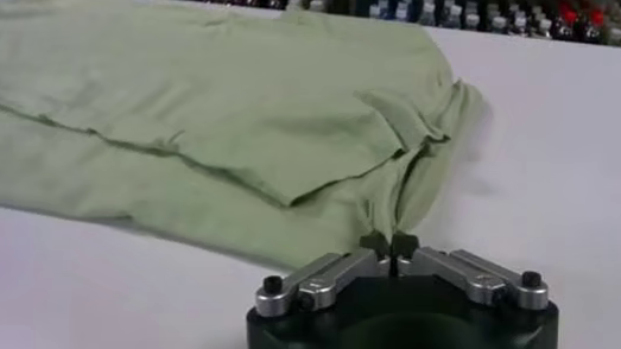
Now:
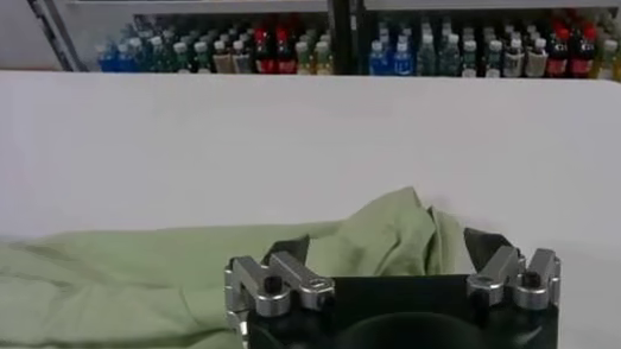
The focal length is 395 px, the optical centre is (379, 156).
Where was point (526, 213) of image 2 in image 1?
[544, 173]
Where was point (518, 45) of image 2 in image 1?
[522, 24]
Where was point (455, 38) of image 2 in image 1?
[457, 10]
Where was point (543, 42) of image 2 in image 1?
[548, 23]
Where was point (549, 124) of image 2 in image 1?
[567, 85]
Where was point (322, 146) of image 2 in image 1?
[310, 84]
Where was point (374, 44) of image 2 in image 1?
[372, 8]
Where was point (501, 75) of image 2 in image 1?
hidden
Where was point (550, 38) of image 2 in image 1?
[555, 21]
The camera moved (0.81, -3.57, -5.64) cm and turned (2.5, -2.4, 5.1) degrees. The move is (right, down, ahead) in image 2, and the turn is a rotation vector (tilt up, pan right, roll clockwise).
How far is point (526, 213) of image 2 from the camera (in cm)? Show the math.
Same point in image 1: (544, 173)
Lens distortion: small
Without the rotation = (544, 173) rotated by (-2.5, 2.4, -5.1) degrees = (566, 175)
Parallax in x = 566 - 526 = 40 px
Pixels from centre = 566 - 379 = 187 px
Depth = (focal length × move right - pixels from centre × move ahead) / parallax = (395 × 0.81 - 187 × (-5.64)) / 40 = (319.95 - (-1054.68)) / 40 = 1374.63 / 40 = 34.4 cm
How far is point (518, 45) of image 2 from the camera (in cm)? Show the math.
Same point in image 1: (522, 24)
Lens distortion: small
Without the rotation = (522, 24) rotated by (-2.5, 2.4, -5.1) degrees = (527, 28)
Parallax in y = 28 - 45 = -17 px
Pixels from centre = 28 - 156 = -128 px
Depth = (focal length × move down - pixels from centre × move ahead) / parallax = (395 × (-3.57) - (-128) × (-5.64)) / (-17) = (-1410.15 - 721.92) / (-17) = -2132.07 / (-17) = 125.4 cm
